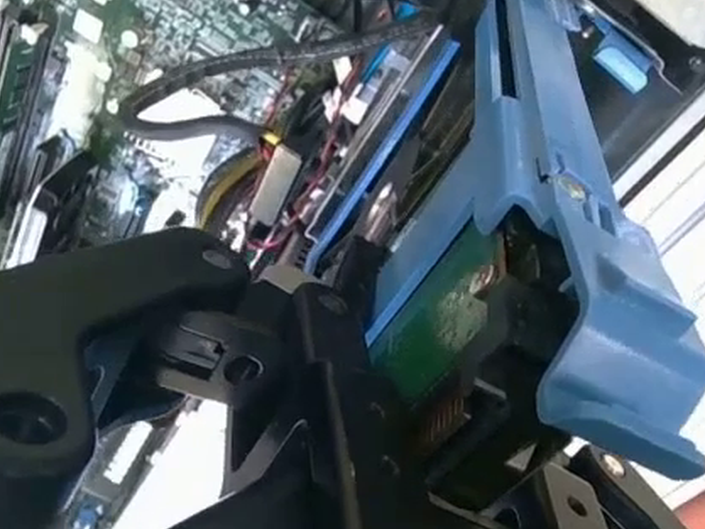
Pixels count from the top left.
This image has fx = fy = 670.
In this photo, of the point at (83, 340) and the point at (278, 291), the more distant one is the point at (278, 291).
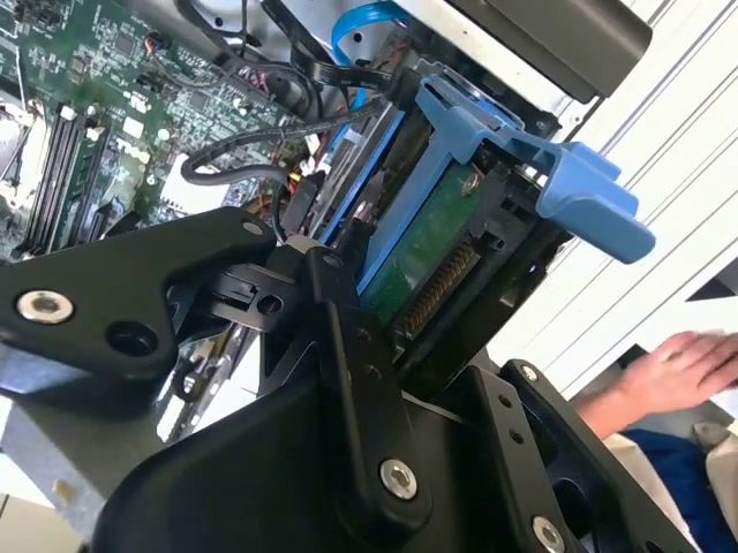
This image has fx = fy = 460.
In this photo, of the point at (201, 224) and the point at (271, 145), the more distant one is the point at (271, 145).
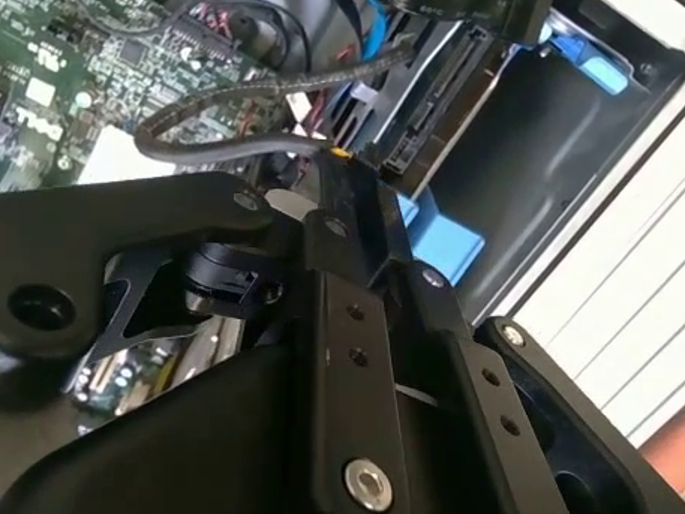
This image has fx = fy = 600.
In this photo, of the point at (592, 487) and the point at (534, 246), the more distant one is the point at (534, 246).
